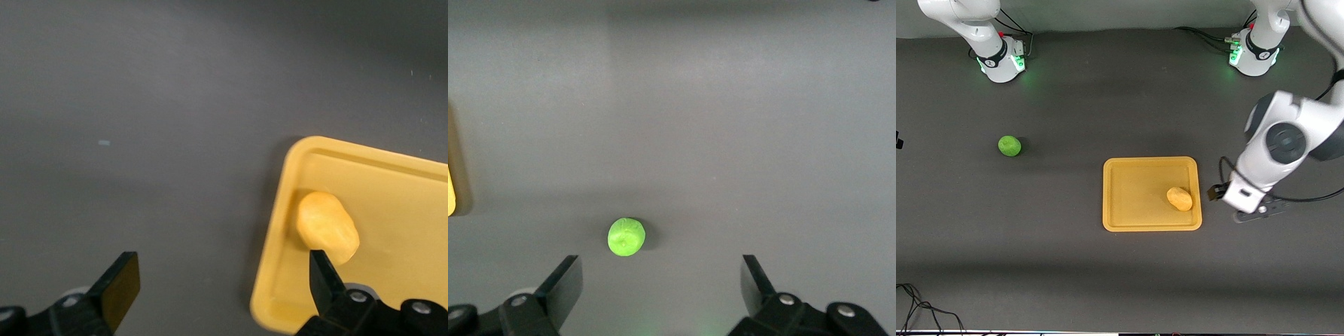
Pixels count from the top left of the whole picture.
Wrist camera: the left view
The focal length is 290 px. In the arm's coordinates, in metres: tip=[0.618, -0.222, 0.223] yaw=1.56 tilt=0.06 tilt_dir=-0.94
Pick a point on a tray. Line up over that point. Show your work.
Tray: at (421, 201)
Spot straight below the gripper: (243, 185)
Offset right in the image ≈ 0.230 m
Offset up in the image ≈ -0.025 m
Image right, in the arm's axes = (cos(yaw), sin(yaw)) = (cos(1.56), sin(1.56)) = (0.011, 1.000)
Image up, in the arm's axes = (-sin(yaw), cos(yaw)) = (-1.000, 0.011)
Move = offset right · image right + offset up · image up = 0.230 · (0.011, 1.000) + (-0.025) · (-1.000, 0.011) = (0.028, 0.230) m
Target = tip + move = (0.618, -0.222) + (0.028, 0.230) = (0.646, 0.008) m
Length of the move = √(0.028² + 0.230²) = 0.232 m
Lined up before the move (within 0.02 m)? 0.232 ≥ 0.02, so no
